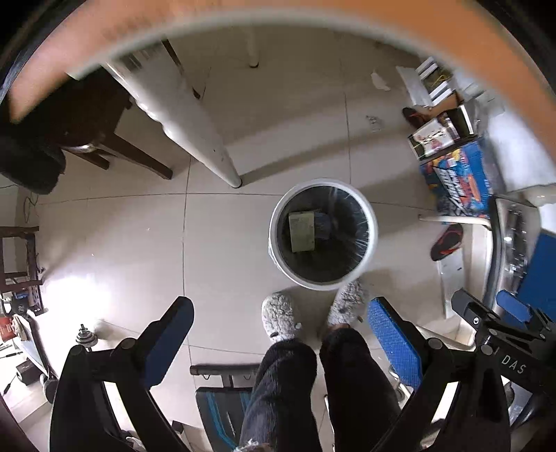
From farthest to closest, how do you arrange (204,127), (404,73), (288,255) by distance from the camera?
(404,73), (288,255), (204,127)

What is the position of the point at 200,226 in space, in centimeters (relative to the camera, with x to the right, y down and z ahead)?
(-27.6, -3.2, 70.7)

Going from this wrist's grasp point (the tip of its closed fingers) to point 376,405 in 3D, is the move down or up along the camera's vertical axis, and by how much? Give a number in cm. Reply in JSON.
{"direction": "down", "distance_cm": 30.2}

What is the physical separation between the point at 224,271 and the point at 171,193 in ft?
1.148

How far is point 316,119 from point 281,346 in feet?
2.590

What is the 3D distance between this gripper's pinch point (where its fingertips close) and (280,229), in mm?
382

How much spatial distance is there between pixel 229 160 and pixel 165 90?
1.036 ft

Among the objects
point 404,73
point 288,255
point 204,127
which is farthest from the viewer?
point 404,73

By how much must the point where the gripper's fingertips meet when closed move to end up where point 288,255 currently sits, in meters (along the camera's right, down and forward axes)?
(0.025, 0.018, 0.426)

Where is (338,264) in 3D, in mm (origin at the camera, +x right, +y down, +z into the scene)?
(156, 75, 536)

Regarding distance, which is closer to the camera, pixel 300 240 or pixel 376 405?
pixel 376 405

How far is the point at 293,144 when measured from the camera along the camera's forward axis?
0.713 meters

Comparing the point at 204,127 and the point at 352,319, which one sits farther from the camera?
the point at 352,319

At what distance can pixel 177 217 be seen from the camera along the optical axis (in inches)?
27.79

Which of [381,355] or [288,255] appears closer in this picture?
[288,255]

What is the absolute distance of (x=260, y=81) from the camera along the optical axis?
0.708 meters

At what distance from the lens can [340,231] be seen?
23.69 inches

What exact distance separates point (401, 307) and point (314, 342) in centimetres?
37.9

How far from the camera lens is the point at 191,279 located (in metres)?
0.707

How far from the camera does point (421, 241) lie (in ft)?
2.361

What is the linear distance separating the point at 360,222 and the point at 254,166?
41.5 cm

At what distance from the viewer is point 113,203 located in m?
0.700

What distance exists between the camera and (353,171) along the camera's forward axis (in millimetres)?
716

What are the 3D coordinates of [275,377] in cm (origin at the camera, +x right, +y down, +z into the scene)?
(-1.0, 34.8, 43.8)

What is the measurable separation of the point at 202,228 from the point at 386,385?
28.42 inches

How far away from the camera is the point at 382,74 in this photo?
70.8 cm

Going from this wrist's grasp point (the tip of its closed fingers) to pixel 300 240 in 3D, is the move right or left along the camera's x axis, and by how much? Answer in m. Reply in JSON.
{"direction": "right", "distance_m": 0.064}
